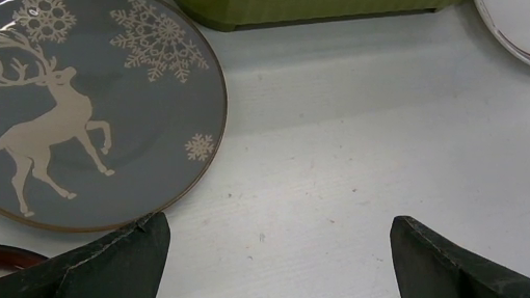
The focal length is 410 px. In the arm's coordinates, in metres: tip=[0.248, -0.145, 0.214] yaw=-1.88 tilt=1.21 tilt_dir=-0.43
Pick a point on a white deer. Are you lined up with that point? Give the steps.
White deer: at (28, 140)
Where the gripper would land if lowered vertically: (213, 269)
Gap right in the picture ~ -0.149 m
Gap up in the picture ~ 0.091 m
Picture right, in the arm's axes = (cos(yaw), sin(yaw)) = (cos(-1.88), sin(-1.88)) = (-0.304, -0.953)
Picture up, in the arm's axes = (-sin(yaw), cos(yaw)) = (0.953, -0.304)
Move = gap right * picture right + gap up * picture up = -0.149 * (-0.304, -0.953) + 0.091 * (0.953, -0.304) = (0.132, 0.114) m
Goal = tip + move = (0.248, -0.145) + (0.132, 0.114) = (0.380, -0.031) m
Distance to move = sqrt(0.132**2 + 0.114**2) = 0.174 m
Lined up (within 0.02 m)? 0.174 >= 0.02, so no
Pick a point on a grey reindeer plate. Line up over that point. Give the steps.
Grey reindeer plate: at (98, 91)
Where the gripper would land if lowered vertically: (213, 269)
Gap right in the picture ~ -0.105 m
Gap up in the picture ~ 0.140 m
Picture right, in the arm's axes = (cos(yaw), sin(yaw)) = (cos(-1.88), sin(-1.88)) = (-0.304, -0.953)
Picture up, in the arm's axes = (-sin(yaw), cos(yaw)) = (0.953, -0.304)
Move = gap right * picture right + gap up * picture up = -0.105 * (-0.304, -0.953) + 0.140 * (0.953, -0.304) = (0.165, 0.058) m
Goal = tip + move = (0.248, -0.145) + (0.165, 0.058) = (0.413, -0.087) m
Distance to move = sqrt(0.165**2 + 0.058**2) = 0.175 m
Lined up before the move (within 0.02 m)? 0.175 >= 0.02, so no
